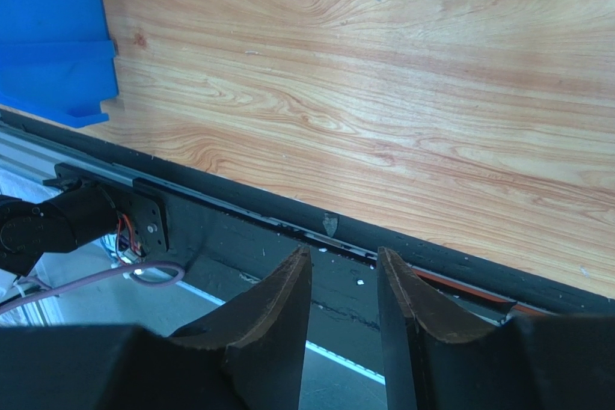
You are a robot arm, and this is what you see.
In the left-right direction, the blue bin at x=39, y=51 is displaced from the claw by 253 millimetres to the left.
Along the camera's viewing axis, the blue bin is 319 millimetres out.
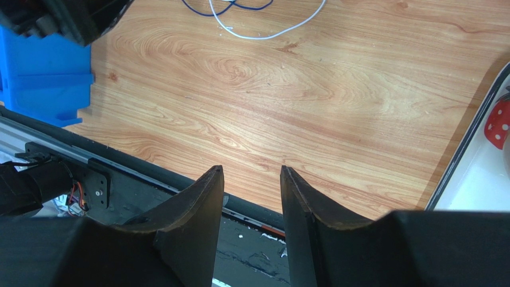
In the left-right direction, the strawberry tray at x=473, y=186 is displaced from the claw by 220 millimetres to the right.
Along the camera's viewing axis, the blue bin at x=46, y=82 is 326 millimetres out.
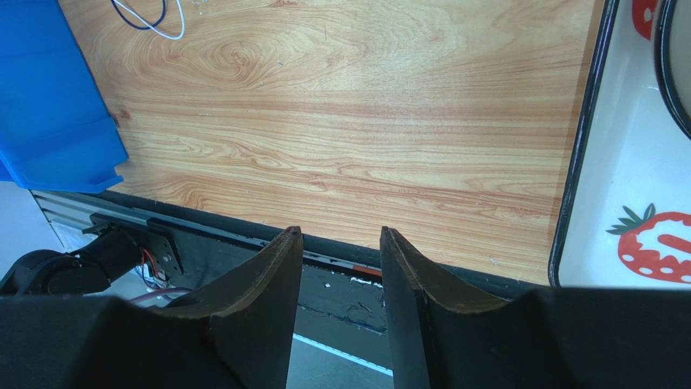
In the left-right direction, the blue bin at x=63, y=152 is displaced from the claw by 295 millimetres to the left.
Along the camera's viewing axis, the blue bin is 366 millimetres out.
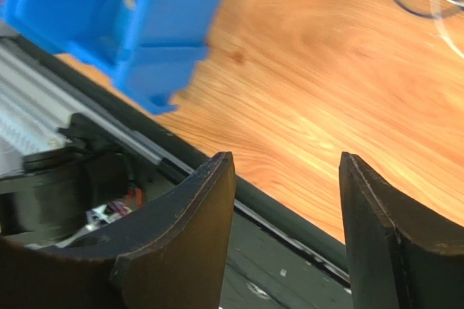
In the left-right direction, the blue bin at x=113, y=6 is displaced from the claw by 199 millimetres to the left.
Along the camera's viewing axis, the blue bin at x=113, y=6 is 473 millimetres out.
